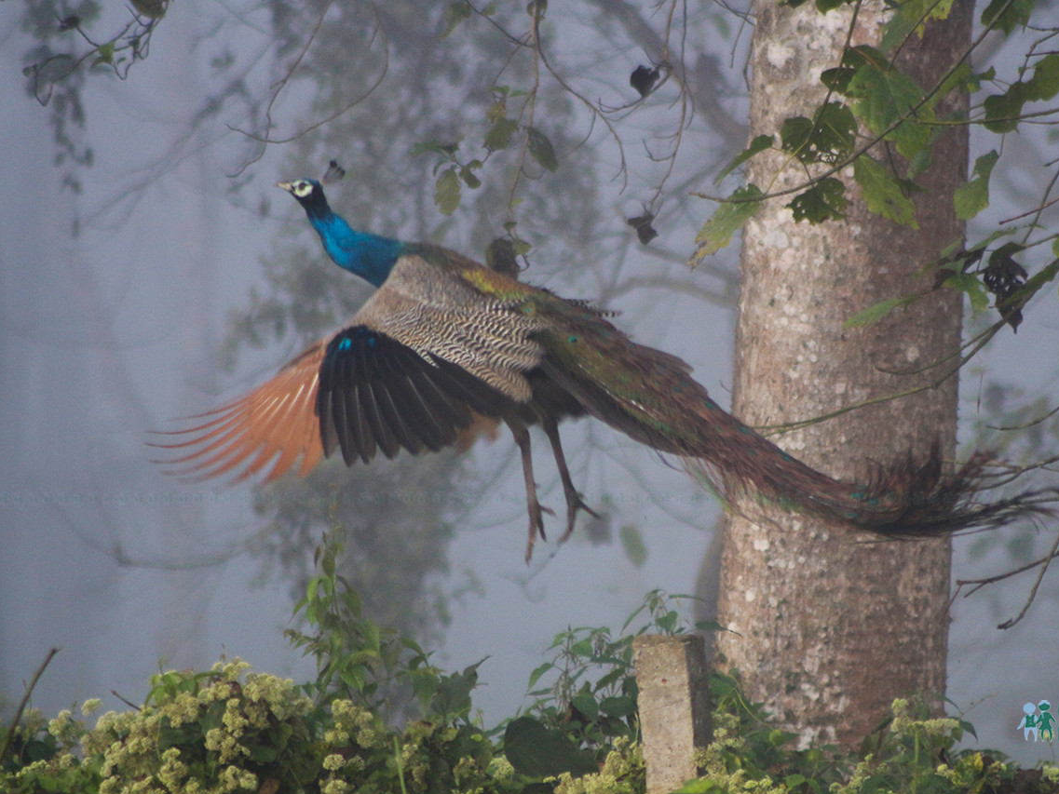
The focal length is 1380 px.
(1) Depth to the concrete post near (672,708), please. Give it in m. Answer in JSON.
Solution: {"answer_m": 2.23}
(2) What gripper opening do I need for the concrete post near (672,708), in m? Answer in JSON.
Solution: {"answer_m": 0.12}
